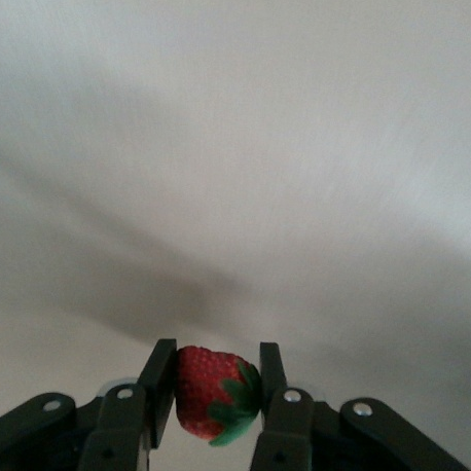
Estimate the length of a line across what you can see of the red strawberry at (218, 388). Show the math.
True size ≈ 3.1 cm
Edges: (214, 446), (222, 352)
Apparent size = √((222 - 214)² + (446 - 352)²) = 94 px
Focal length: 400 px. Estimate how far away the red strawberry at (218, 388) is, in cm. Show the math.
Depth = focal length · true size / apparent size = 400 · 3.1 / 94 = 13.2 cm
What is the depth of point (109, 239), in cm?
18.9
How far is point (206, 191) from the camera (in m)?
0.19
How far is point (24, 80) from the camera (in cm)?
17.4
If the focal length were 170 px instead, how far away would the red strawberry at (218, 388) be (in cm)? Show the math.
Depth = focal length · true size / apparent size = 170 · 3.1 / 94 = 5.6 cm
